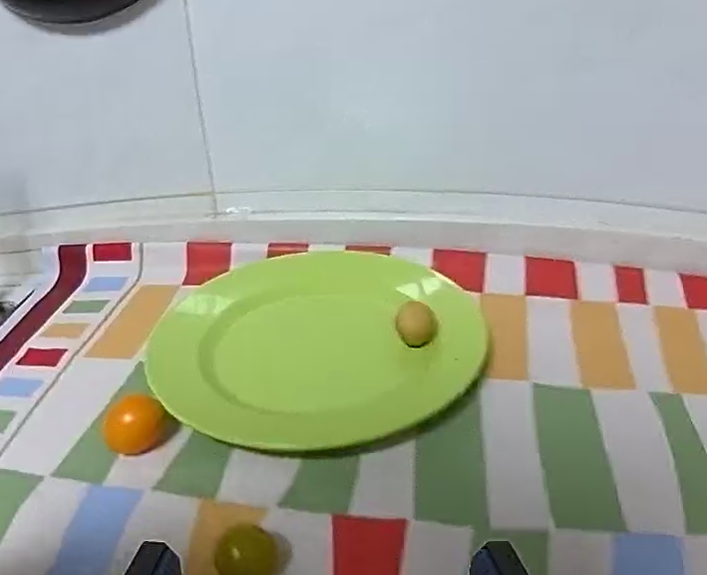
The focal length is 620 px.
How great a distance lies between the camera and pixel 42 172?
20.57 inches

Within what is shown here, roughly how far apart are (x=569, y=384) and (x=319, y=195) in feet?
0.834

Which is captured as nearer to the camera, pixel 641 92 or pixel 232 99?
pixel 641 92

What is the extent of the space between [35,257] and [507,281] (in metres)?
0.437

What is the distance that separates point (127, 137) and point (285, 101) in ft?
0.473

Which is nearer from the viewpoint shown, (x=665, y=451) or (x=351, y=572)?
(x=351, y=572)

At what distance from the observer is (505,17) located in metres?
0.413

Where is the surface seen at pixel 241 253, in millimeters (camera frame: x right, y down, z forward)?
(-93, -30, 510)

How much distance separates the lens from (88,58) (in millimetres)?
464

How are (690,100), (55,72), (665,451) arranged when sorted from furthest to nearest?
(55,72) → (690,100) → (665,451)

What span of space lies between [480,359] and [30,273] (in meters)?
0.444

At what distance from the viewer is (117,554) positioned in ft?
0.862

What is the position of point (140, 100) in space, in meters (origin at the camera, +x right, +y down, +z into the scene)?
(-0.175, -0.162, 0.480)

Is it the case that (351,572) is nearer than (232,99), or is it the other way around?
(351,572)

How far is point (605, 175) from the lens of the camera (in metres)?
0.459

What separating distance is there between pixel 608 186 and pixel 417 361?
0.750ft

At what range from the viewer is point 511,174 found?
473 mm

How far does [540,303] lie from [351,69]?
0.743 ft

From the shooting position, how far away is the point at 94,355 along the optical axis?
1.375 ft

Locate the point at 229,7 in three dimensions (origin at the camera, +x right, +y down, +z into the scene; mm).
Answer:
(-91, -219, 434)

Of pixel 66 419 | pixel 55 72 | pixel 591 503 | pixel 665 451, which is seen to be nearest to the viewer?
pixel 591 503

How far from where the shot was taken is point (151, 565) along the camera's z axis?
9.5cm

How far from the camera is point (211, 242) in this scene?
51.7cm
